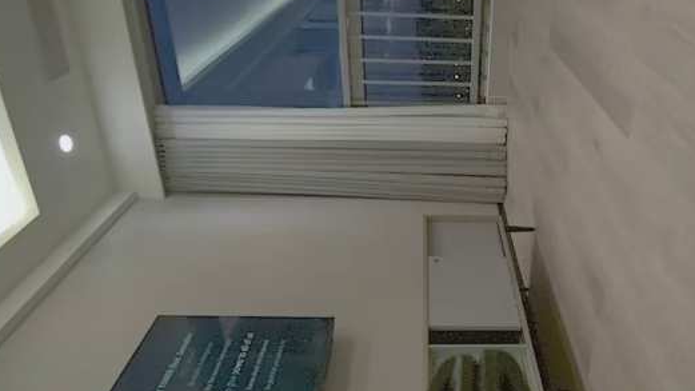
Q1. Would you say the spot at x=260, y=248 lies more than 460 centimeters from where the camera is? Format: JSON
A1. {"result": false}

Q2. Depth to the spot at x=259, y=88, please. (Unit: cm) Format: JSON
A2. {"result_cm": 448.4}

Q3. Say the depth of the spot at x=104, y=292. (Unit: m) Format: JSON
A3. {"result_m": 3.315}

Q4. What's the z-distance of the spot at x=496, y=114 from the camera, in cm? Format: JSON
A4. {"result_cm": 393.7}

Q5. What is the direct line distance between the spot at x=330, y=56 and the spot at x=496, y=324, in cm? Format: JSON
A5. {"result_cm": 262.7}

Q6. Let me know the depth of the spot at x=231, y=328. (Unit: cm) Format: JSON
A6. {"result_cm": 272.1}

